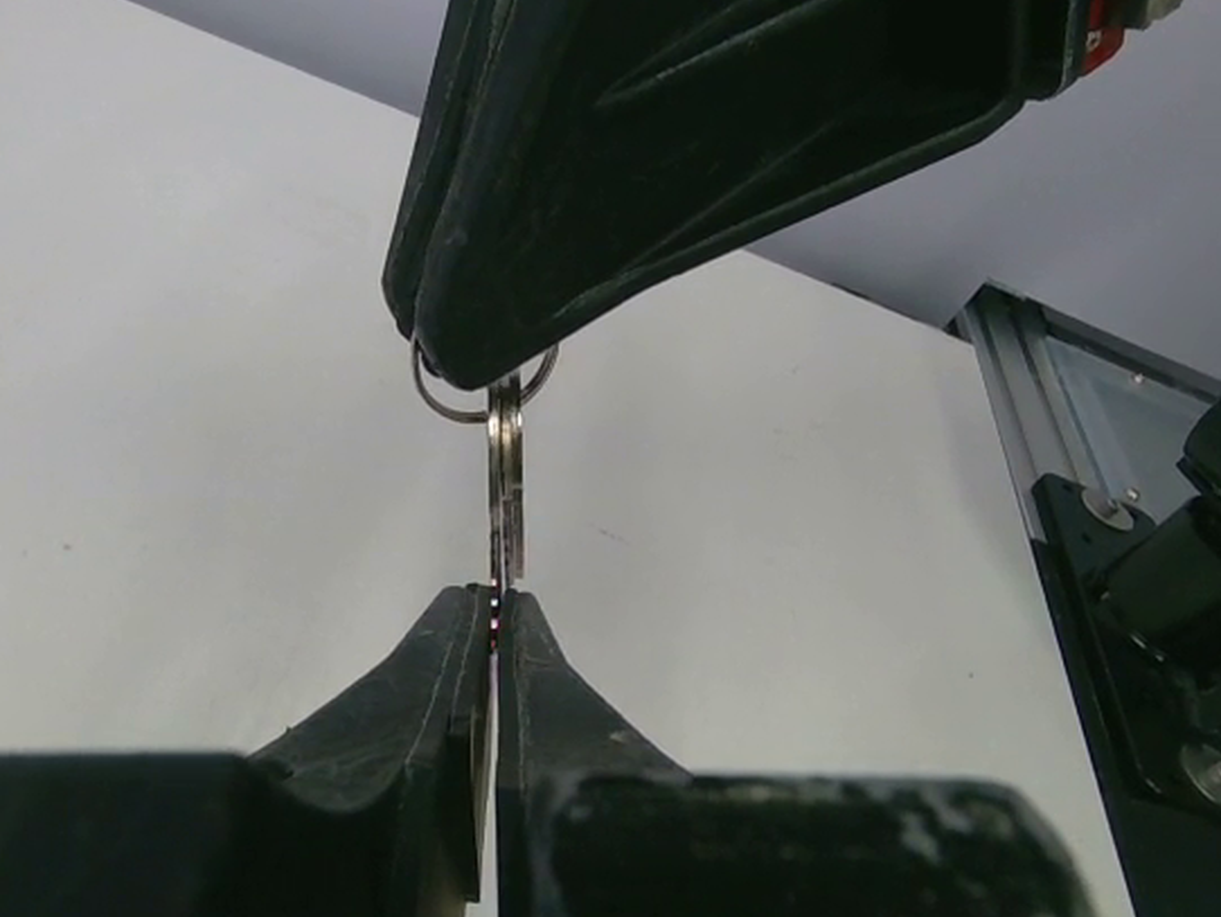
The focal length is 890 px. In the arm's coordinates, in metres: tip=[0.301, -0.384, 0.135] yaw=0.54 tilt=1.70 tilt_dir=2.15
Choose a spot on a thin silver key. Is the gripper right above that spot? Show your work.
Thin silver key: pixel (510, 487)
Going straight down, the gripper lands at: (496, 602)
Gap right in the image: about -0.004 m
Gap up in the image: about 0.000 m
Image right, in the arm's axes = (cos(yaw), sin(yaw)) = (cos(0.54), sin(0.54)) = (0.858, 0.514)
Image up, in the arm's axes = (-sin(yaw), cos(yaw)) = (-0.514, 0.858)
Move = gap right * image right + gap up * image up = -0.004 * (0.858, 0.514) + 0.000 * (-0.514, 0.858) = (-0.003, -0.002) m
New position = tip + move = (0.301, -0.384) + (-0.003, -0.002) = (0.298, -0.386) m
Distance to move = sqrt((-0.003)^2 + (-0.002)^2) = 0.004 m
Lined up (within 0.02 m)? 0.004 < 0.02, so yes
